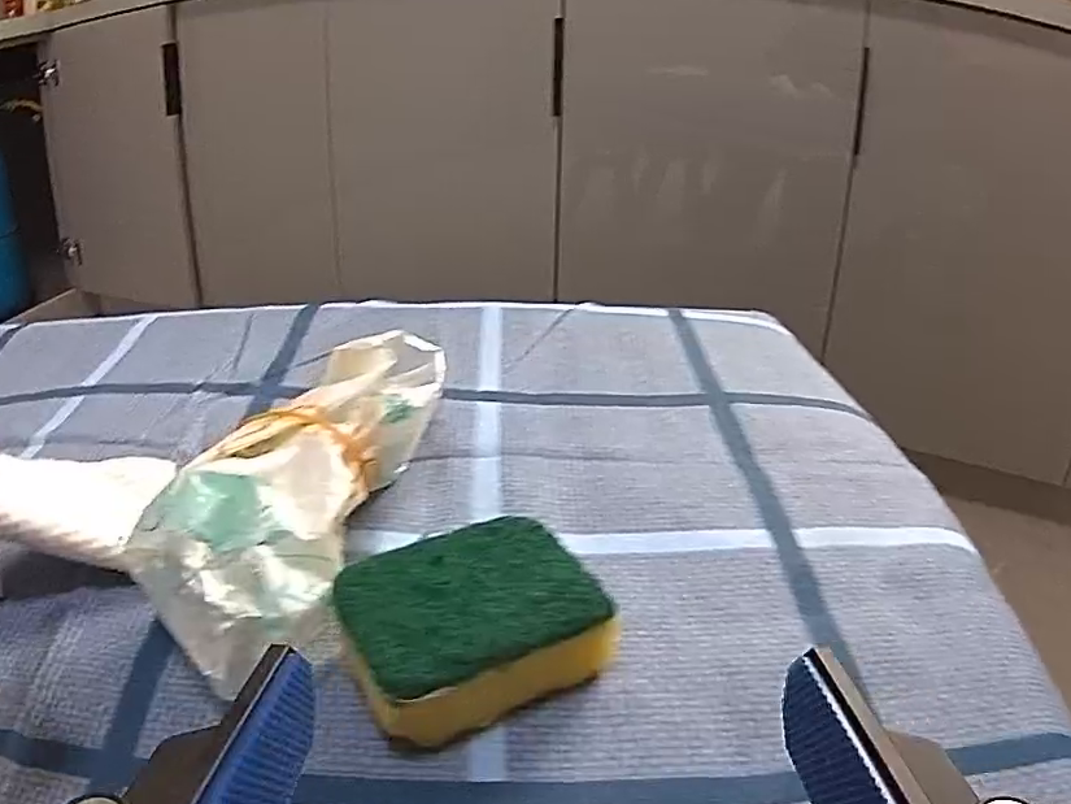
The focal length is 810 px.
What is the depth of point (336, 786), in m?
0.190
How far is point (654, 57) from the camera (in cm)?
100.8
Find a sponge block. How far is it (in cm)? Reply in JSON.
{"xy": [460, 625], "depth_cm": 20.2}
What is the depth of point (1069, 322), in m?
0.940
